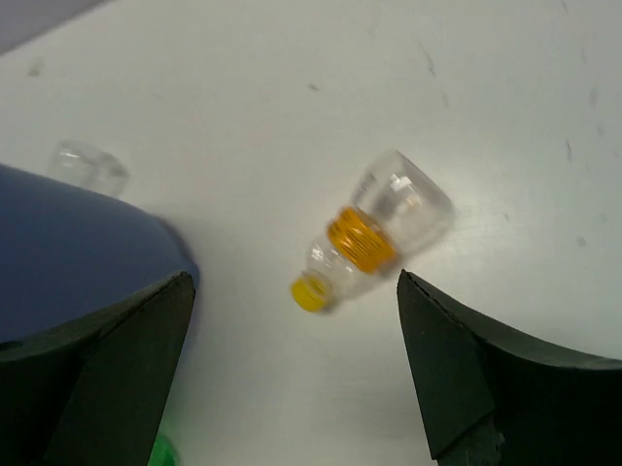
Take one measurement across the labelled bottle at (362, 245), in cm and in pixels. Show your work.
Actual size ≈ 15.2 cm
Opposite edges: (304, 308), (427, 177)
Size in the image = √((427 − 304)² + (308 − 177)²) = 180 px
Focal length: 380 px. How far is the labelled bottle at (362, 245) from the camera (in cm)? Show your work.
Distance from the camera = focal length × actual size ÷ size in the image = 380 × 15.2 ÷ 180 = 32.1 cm
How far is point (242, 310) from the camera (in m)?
0.378
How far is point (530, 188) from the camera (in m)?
0.290
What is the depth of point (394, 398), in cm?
31.1
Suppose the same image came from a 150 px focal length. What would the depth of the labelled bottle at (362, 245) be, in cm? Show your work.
Distance from the camera = focal length × actual size ÷ size in the image = 150 × 15.2 ÷ 180 = 12.7 cm
